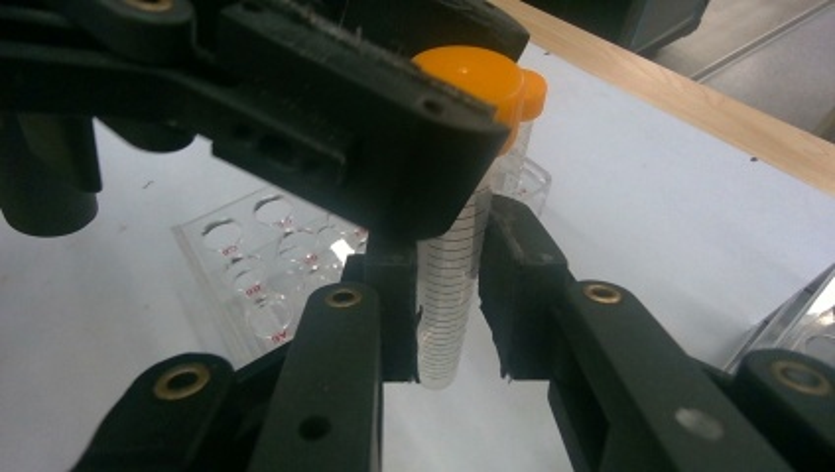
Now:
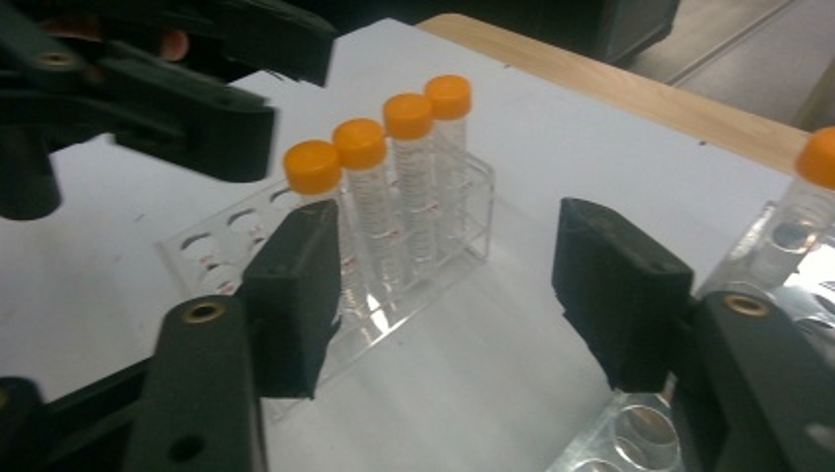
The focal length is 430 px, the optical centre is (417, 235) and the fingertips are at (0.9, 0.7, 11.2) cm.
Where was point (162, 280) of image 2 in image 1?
[179, 265]
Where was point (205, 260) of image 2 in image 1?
[228, 251]
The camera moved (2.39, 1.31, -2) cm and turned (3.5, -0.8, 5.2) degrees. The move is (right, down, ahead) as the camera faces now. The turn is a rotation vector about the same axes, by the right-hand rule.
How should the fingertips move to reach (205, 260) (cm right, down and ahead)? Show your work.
In image 1: (228, 251)
Lens distortion: small
Without the rotation = (228, 251) rotated by (-3.5, 0.8, -5.2) degrees = (238, 294)
Disparity in y = 294 - 260 = 34 px
Pixels from centre = 294 - 235 = 59 px
Depth = (focal length × move down - pixels from centre × move ahead) / disparity = (430 × 1.31 - 59 × (-2)) / 34 = (563.3 - (-118)) / 34 = 681.3 / 34 = 20.0 cm
Right of the camera = (x - centre x) × depth / focal length = (205 - 417) × 20.0 / 430 = -9.9 cm
Down from the camera = (y - centre y) × depth / focal length = (260 - 235) × 20.0 / 430 = 1.2 cm
From the fingertips = (right, down, depth) - fingertips = (-9.9, 1.2, 20.0) - (0.9, 0.7, 11.2) = (-10.8, 0.5, 8.8) cm
Between the fingers? no
